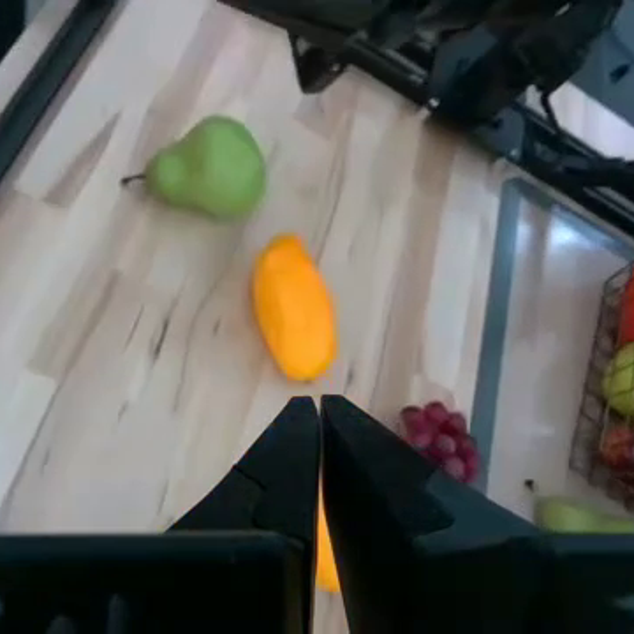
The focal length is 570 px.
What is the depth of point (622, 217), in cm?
66.2
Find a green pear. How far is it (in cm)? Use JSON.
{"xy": [562, 516], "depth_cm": 46.7}
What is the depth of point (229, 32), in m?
0.535
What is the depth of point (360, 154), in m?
0.549
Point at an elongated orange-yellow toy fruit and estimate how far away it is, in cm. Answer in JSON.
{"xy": [296, 319], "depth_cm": 41.4}
